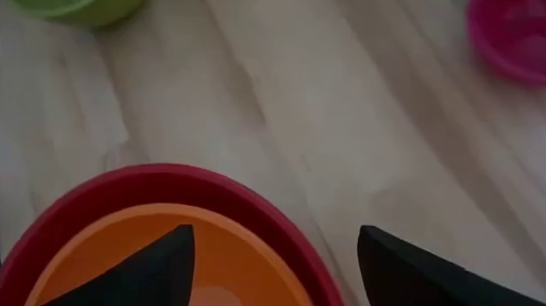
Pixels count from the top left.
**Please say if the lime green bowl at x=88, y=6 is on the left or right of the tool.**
Left

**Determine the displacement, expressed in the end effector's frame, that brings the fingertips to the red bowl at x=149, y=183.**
74 mm left, 31 mm down, 124 mm forward

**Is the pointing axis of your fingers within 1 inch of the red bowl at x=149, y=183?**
No

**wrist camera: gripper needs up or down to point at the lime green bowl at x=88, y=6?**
Up

